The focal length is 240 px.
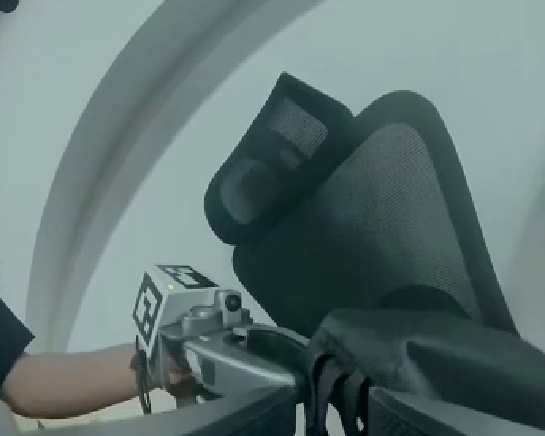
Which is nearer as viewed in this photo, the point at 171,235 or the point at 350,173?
the point at 350,173

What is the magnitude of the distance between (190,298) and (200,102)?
54.1 cm

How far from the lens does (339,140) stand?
0.37 m

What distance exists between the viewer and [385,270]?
1.232 ft

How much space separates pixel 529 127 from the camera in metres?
0.36

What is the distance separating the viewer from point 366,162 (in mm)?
378

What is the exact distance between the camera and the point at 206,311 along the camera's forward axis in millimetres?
218

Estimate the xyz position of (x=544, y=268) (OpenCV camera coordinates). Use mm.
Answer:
(667, 84, 349)

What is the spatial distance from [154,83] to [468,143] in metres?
0.78

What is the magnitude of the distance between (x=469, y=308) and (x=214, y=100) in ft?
2.25

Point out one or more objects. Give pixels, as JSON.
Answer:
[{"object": "black bag", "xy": [461, 351]}]

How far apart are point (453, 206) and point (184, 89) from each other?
66.0 cm

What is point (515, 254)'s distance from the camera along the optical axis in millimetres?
382

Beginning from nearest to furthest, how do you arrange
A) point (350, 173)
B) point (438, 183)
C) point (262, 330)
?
point (262, 330)
point (438, 183)
point (350, 173)

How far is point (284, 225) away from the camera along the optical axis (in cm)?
50.4

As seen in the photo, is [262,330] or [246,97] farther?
[246,97]

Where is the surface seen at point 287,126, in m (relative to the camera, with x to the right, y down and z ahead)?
(0.022, -0.159, 0.420)

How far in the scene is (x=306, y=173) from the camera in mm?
445
